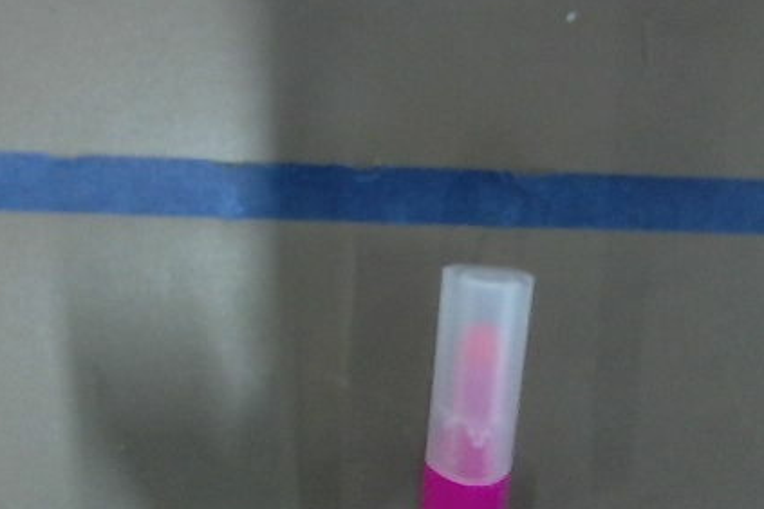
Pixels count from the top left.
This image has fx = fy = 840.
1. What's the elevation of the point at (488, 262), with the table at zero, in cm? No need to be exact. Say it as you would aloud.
zero centimetres
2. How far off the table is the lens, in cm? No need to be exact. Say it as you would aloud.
fifteen centimetres
